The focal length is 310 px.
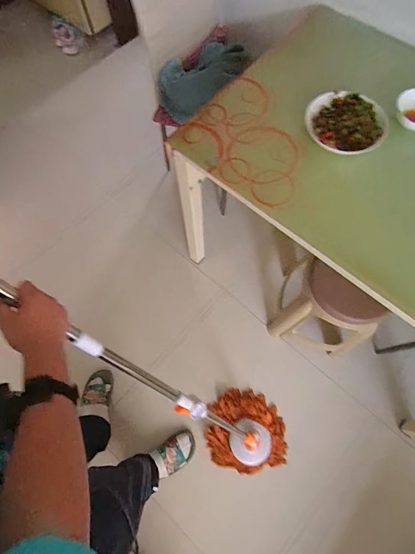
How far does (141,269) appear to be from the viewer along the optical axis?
1565mm

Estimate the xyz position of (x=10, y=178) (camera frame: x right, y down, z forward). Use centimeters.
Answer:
(-110.1, -54.8, 171.0)

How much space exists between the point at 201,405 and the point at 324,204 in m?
0.675

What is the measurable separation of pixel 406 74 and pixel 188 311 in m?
1.166

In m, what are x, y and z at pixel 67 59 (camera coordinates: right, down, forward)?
(-0.939, -1.456, 2.054)

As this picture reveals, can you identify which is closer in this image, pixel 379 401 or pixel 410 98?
pixel 410 98

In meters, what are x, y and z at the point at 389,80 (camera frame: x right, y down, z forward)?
(0.552, -0.593, 0.929)

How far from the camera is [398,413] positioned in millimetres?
1208

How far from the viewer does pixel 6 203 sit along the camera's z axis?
1695 millimetres

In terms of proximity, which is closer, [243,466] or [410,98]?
[410,98]

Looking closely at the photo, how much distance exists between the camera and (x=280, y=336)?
1.328 meters

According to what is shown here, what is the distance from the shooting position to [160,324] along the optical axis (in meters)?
1.470

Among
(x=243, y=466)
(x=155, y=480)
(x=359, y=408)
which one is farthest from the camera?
(x=359, y=408)

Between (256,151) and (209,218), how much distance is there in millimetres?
682

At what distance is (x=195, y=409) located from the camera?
824 mm

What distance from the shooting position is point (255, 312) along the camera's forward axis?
1.385 m

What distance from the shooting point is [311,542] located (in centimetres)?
114.7

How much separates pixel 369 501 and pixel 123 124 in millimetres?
2109

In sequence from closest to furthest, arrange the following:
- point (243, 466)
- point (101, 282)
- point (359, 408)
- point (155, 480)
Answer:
point (155, 480) → point (243, 466) → point (359, 408) → point (101, 282)

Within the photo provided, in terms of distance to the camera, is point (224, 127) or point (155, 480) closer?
point (224, 127)

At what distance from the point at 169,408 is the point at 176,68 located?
50.97 inches

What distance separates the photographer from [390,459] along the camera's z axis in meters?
1.188

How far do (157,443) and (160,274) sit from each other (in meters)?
0.740
